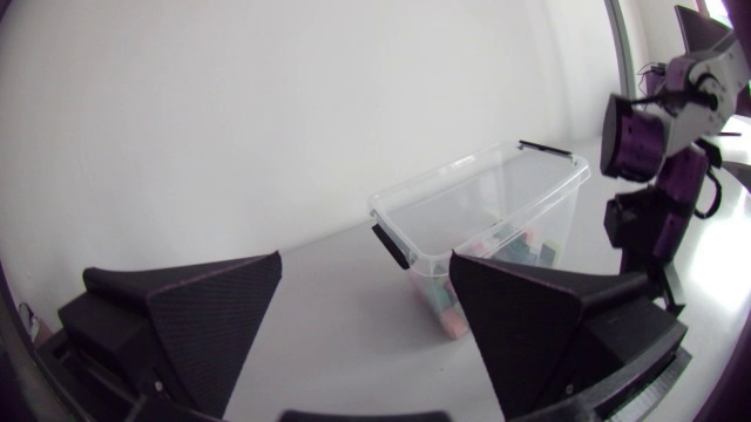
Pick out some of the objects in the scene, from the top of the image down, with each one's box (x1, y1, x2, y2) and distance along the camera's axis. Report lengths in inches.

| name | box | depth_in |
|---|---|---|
| clear plastic storage box | [368, 144, 590, 339] | 16.9 |
| colored block | [540, 240, 560, 267] | 12.1 |
| colored block | [421, 283, 453, 314] | 10.2 |
| colored block | [440, 307, 468, 339] | 11.2 |

